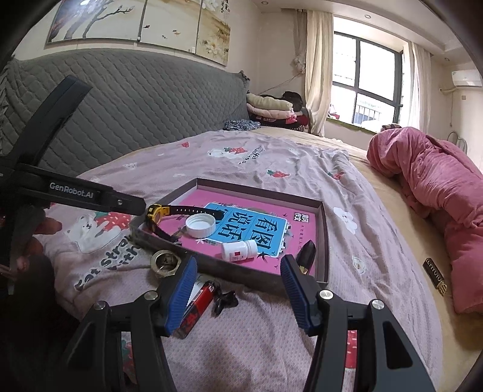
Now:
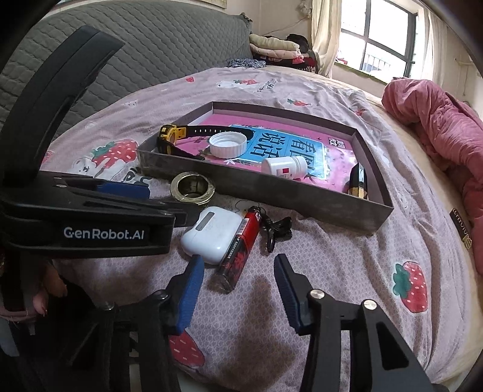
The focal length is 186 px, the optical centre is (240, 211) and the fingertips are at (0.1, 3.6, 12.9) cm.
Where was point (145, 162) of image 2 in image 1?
[135, 235]
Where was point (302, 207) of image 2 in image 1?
[251, 282]
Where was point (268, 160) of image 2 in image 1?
[224, 245]
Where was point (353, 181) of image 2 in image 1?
[301, 258]
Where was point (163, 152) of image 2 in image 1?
[148, 229]
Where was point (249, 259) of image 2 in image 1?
[201, 318]
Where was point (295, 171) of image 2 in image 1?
[246, 253]
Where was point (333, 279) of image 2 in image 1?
[265, 338]
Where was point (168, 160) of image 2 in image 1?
[151, 238]
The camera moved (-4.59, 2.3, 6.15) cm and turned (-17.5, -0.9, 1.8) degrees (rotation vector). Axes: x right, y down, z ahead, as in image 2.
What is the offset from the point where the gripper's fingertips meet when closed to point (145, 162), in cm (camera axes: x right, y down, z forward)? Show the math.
Match in image 1: (135, 235)
Lens distortion: too large to triangulate
Depth by eye ≈ 20.6 cm
Right of the camera ≈ -11.9 cm
Down from the camera ≈ -6.0 cm
Offset = (right, down, depth) - fingertips = (-11.9, -6.0, 20.6) - (0.1, 3.6, 12.9) = (-12.0, -9.6, 7.7) cm
Would the fingertips close on that exact spot? no
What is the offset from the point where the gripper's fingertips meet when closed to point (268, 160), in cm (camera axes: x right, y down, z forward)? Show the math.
Match in image 1: (224, 245)
Lens distortion: small
Corrected for the turn = (224, 245) rotated by (17.5, 0.9, -1.8) degrees = (227, 188)
Shift in x = 227 - 268 = -41 px
Pixels from centre = 227 - 240 = -13 px
Depth = (focal length × move right - pixels from centre × move ahead) / shift = (186 × (-4.59) - (-13) × 6.15) / (-41) = (-853.74 - (-79.95)) / (-41) = -773.79 / (-41) = 18.9 cm
Right of the camera ≈ 3.0 cm
Down from the camera ≈ -5.4 cm
Offset = (right, down, depth) - fingertips = (3.0, -5.4, 18.9) - (0.1, 3.6, 12.9) = (2.9, -9.0, 6.0) cm
Would the fingertips close on that exact spot? no
